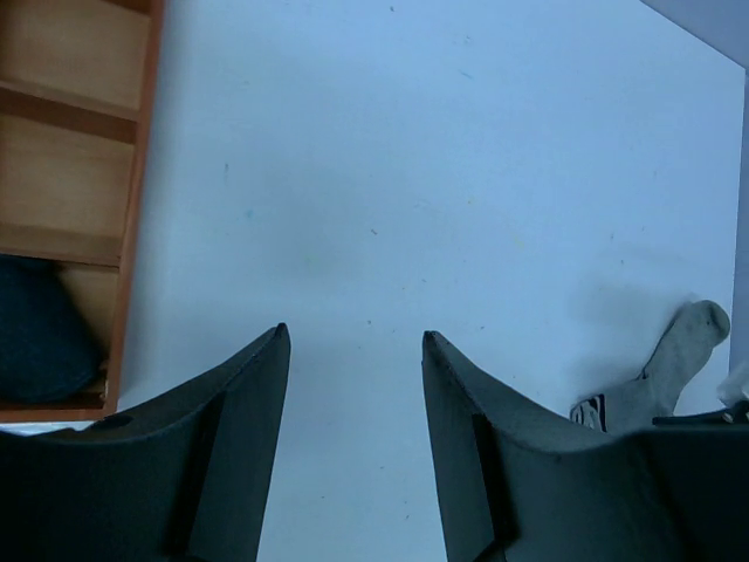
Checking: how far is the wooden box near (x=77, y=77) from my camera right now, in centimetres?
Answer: 28.3 cm
